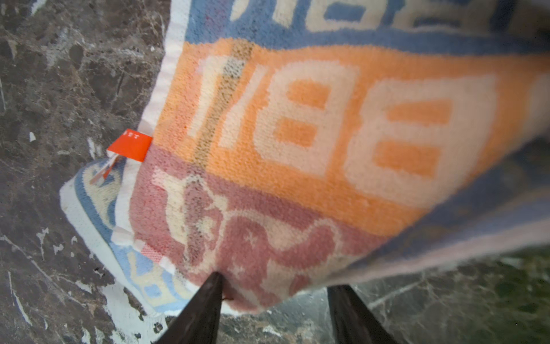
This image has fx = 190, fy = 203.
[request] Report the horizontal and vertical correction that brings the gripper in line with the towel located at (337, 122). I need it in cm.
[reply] 2.6 centimetres to the right; 7.0 centimetres up
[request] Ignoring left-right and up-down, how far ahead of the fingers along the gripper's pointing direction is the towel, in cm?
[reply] approximately 1.5 centimetres
